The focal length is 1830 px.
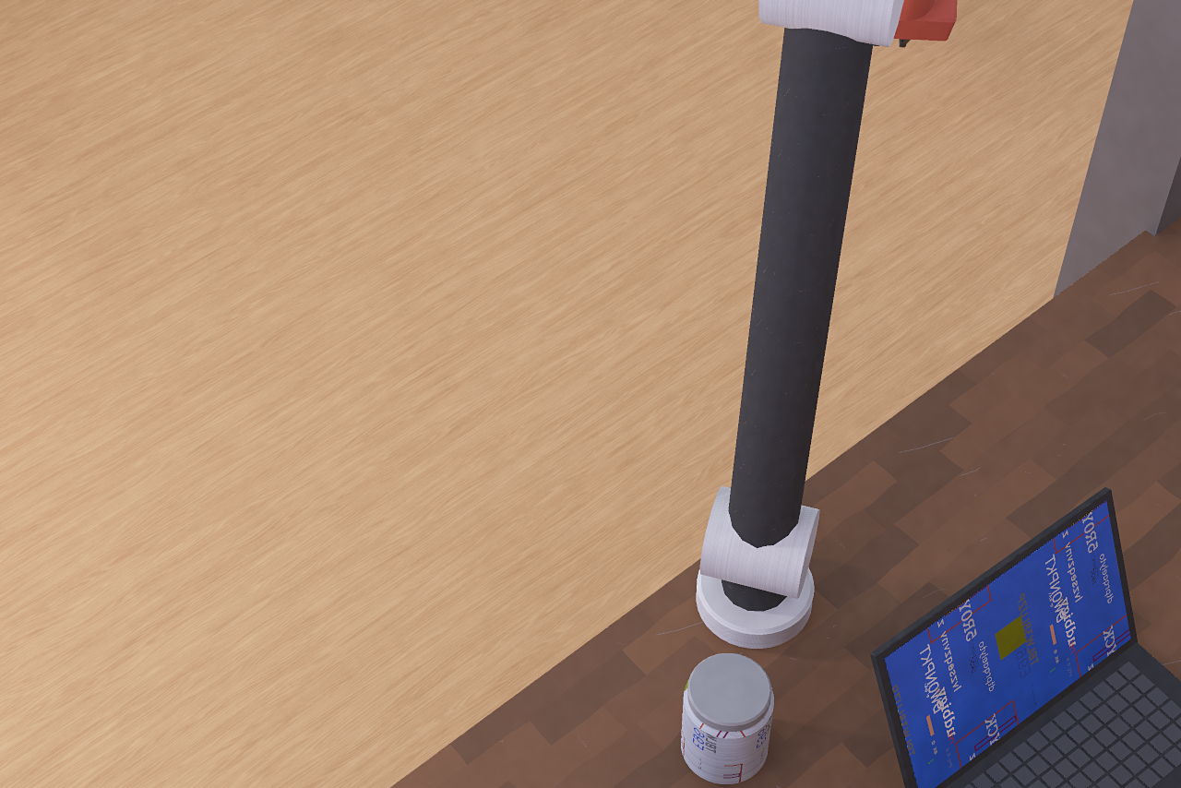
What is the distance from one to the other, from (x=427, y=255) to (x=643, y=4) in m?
0.81

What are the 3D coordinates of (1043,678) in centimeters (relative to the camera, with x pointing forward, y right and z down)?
(182.7, 45.2, 28.4)

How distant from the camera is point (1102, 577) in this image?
1834 millimetres

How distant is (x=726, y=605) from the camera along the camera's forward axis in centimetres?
190.1

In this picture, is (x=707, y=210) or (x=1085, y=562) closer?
(x=1085, y=562)

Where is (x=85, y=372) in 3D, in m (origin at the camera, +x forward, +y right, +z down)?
(3.117, -0.860, -0.037)

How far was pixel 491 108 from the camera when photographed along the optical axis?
11.606ft

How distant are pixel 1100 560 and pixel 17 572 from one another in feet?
5.72

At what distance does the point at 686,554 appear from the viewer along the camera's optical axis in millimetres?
2864

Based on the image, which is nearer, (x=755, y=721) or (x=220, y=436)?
(x=755, y=721)

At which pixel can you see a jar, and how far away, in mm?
(726,719), 1723 mm

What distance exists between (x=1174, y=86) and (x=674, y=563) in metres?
1.10

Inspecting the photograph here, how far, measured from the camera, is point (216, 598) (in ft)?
9.25

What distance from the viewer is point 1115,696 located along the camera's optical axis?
6.079 ft

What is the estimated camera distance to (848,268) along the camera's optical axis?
128.11 inches

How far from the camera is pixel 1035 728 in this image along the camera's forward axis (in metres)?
1.83

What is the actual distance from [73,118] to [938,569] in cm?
220.0

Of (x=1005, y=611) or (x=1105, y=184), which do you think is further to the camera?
(x=1105, y=184)
